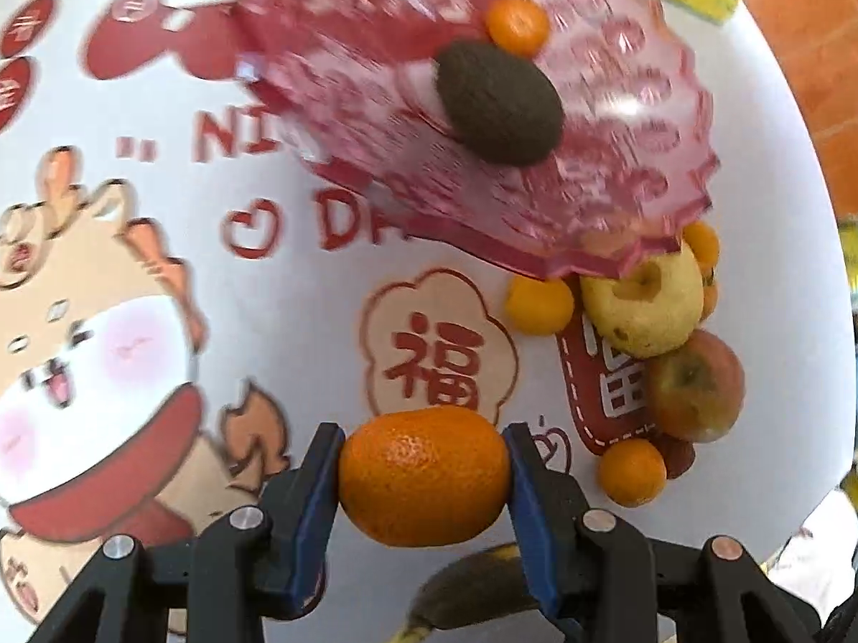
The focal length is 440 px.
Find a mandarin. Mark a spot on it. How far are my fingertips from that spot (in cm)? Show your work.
Where the fingertips would meet: at (415, 440), depth: about 13.1 cm
Mandarin: at (423, 478), depth: about 9.4 cm
Ahead = object depth - fingertip depth = 9.4 - 13.1 = -3.7 cm
Right of the fingertips: about 0.2 cm
Down from the fingertips: about -0.1 cm
Straight-line distance = sqrt(ahead^2 + right^2 + down^2) = sqrt((-3.7)^2 + 0.2^2 + (-0.1)^2) = 3.7 cm
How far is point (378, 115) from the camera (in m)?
0.208
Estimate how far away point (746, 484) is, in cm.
28.2
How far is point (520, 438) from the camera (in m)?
0.109
